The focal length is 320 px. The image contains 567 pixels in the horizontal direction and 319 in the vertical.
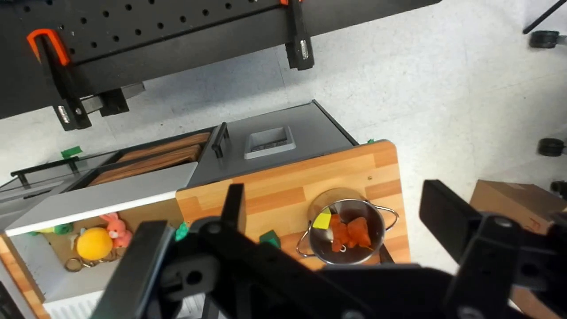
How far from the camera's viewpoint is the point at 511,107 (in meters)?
1.067

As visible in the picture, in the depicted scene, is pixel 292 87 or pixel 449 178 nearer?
pixel 292 87

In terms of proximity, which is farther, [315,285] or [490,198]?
[490,198]

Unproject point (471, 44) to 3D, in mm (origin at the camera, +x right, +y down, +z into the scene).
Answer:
(581, -357, 1003)

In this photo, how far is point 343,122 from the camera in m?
1.073

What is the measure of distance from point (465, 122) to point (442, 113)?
0.288ft

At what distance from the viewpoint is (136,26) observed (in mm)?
351

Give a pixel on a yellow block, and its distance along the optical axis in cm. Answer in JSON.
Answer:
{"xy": [323, 219], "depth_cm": 56.2}

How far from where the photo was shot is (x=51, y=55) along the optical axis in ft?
1.155

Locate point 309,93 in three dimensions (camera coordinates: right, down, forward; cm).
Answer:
(8.6, -21.5, 104.5)

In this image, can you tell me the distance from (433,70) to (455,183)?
41.0 cm

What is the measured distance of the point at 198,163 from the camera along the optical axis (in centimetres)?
71.0

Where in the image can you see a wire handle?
(394, 212)

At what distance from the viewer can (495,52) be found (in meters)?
1.011

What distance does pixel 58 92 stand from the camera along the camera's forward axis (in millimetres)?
354

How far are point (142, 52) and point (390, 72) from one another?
32.97 inches

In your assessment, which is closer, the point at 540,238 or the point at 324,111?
the point at 540,238

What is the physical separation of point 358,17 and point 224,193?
0.361 meters

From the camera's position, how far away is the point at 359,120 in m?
1.072
